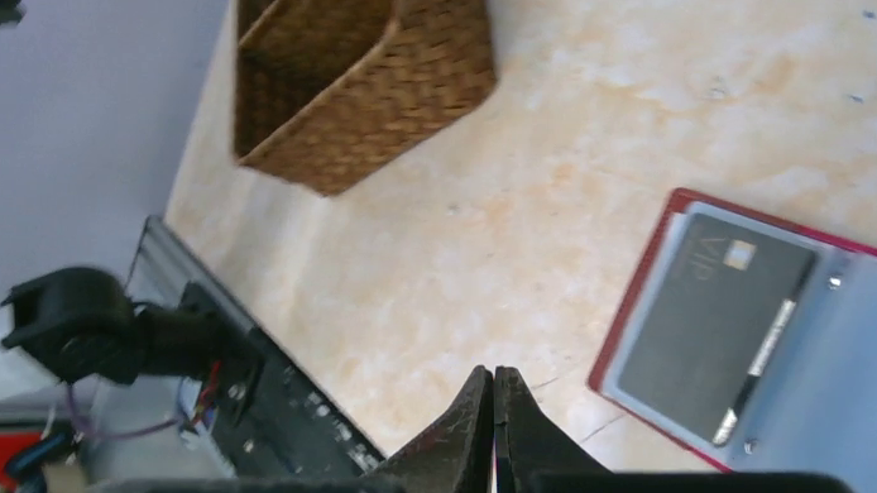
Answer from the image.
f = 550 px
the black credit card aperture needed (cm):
5.3
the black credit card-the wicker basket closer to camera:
black credit card
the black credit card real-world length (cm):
8.5
